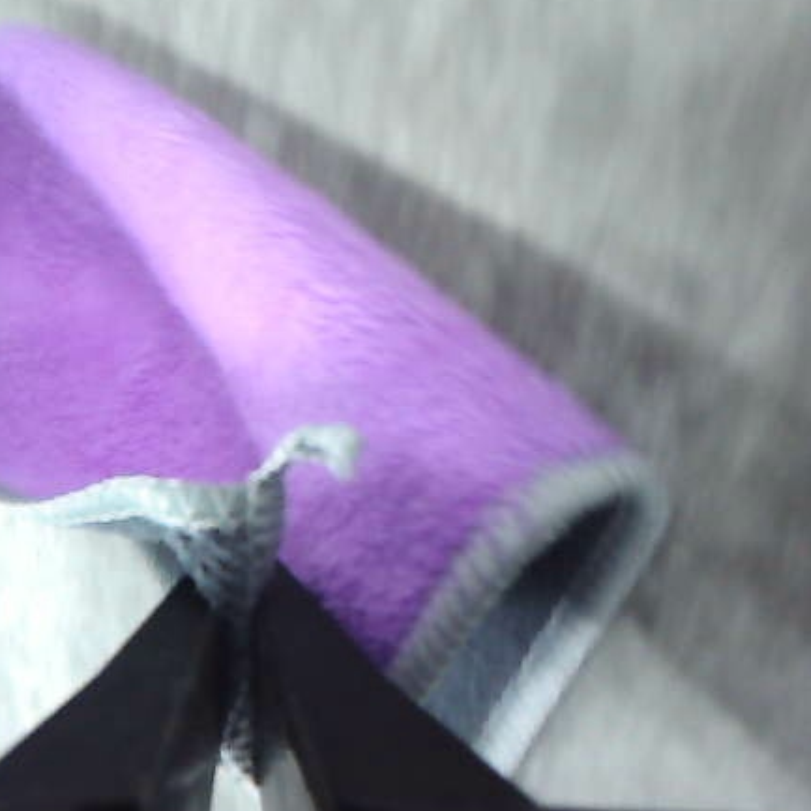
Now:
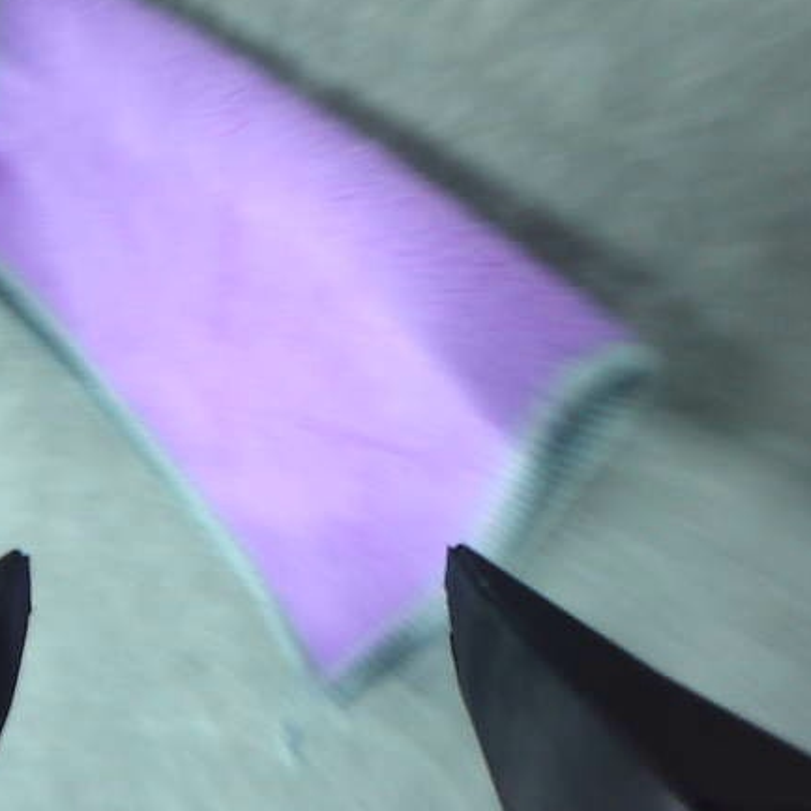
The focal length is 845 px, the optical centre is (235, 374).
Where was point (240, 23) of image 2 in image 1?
[201, 64]
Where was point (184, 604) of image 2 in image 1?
hidden
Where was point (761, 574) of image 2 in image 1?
out of view
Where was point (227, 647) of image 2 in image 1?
[252, 796]
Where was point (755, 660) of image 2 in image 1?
out of view
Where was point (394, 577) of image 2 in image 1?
hidden
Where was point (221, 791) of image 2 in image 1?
out of view
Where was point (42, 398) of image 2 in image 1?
hidden
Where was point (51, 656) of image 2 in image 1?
hidden
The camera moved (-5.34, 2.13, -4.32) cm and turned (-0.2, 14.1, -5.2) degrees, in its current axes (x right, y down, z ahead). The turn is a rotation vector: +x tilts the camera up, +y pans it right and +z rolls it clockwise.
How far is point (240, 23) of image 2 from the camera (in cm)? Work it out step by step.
Same point in image 1: (201, 64)
Lens distortion: small
Corrected for the turn = (201, 64) rotated by (0.2, -14.1, 5.2) degrees = (17, 37)
Disparity in x = 17 - 240 = -223 px
Pixels from centre = 17 - 235 = -218 px
Depth = (focal length · move right - pixels from centre · move ahead) / disparity = (845 · (-5.34) - (-218) · (-4.32)) / (-223) = (-4512.3 - 941.76) / (-223) = -5454.06 / (-223) = 24.5 cm
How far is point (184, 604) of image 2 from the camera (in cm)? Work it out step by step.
Same point in image 1: hidden, so can't triangulate
Estimated depth ≈ 25.7 cm
